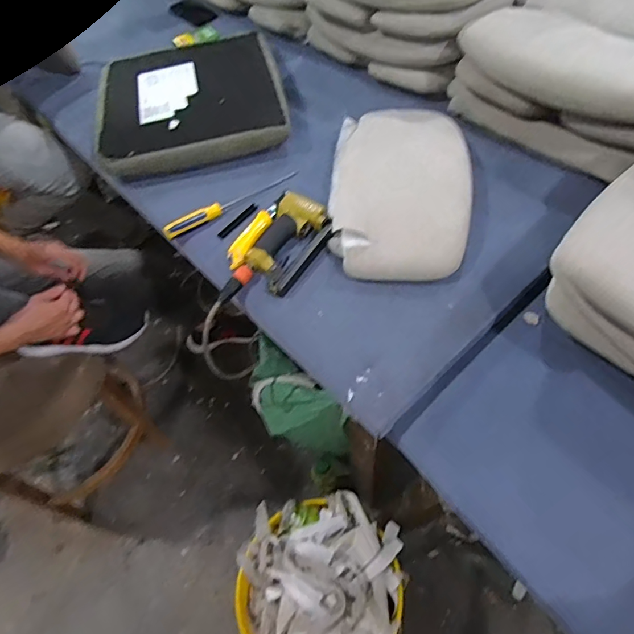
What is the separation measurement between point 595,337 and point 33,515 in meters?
1.540

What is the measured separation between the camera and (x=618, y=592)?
55.6 cm

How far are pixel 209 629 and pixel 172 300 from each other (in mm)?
1029

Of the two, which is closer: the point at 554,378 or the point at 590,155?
the point at 554,378

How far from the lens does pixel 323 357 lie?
0.691 meters

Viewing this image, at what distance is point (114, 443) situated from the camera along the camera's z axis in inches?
59.00

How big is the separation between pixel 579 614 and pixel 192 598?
991 mm

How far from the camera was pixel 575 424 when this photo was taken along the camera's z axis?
655 millimetres

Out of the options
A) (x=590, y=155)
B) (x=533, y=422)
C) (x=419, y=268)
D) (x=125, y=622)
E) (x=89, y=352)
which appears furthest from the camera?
(x=125, y=622)

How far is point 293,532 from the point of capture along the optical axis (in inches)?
35.83

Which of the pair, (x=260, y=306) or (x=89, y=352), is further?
(x=89, y=352)

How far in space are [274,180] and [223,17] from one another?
75.3 cm

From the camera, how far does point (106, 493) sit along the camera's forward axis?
1326 mm

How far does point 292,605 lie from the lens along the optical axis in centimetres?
87.4

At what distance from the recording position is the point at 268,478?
1.413 m

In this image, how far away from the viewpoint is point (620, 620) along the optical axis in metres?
0.540

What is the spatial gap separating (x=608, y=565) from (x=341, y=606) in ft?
1.591

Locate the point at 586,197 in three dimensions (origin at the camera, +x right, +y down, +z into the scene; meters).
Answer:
(0.480, -0.212, 0.811)

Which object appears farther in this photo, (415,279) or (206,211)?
(206,211)

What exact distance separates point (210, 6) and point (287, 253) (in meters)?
1.068

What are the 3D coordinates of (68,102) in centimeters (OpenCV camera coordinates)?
(-67.1, -58.1, 122.9)

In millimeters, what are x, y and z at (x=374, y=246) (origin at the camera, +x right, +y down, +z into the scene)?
(96, -117, 752)

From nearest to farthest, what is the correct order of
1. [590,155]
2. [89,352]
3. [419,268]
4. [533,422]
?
[533,422]
[419,268]
[590,155]
[89,352]
